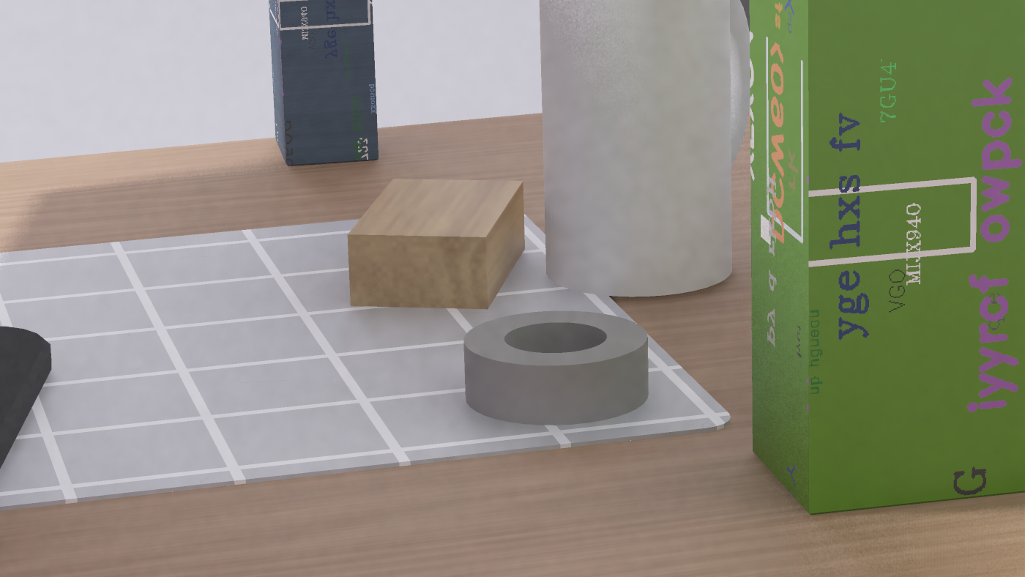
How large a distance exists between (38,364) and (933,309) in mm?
298

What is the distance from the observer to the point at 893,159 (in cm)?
87.6

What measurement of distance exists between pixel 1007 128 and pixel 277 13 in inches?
18.54

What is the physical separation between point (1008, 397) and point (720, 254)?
0.749ft

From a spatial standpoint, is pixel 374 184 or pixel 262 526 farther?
pixel 374 184

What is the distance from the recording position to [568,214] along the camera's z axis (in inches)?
43.65

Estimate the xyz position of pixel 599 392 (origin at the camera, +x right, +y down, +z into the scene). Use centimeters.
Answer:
(2.7, 3.2, 97.8)

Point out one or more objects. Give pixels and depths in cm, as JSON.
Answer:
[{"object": "mug", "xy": [641, 141], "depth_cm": 109.0}]

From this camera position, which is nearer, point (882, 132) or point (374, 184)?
point (882, 132)

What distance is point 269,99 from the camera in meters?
4.776

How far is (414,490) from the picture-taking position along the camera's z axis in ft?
3.047

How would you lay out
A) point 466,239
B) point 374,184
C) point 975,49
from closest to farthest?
point 975,49 < point 466,239 < point 374,184

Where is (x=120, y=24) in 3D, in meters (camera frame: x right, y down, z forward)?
(-0.651, -0.438, 5.336)

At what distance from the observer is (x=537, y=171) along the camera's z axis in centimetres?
128.1

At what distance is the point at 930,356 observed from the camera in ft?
2.935

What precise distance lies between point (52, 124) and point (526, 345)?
3.713 metres

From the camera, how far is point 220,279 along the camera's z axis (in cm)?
114.1

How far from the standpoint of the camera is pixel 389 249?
1096 millimetres
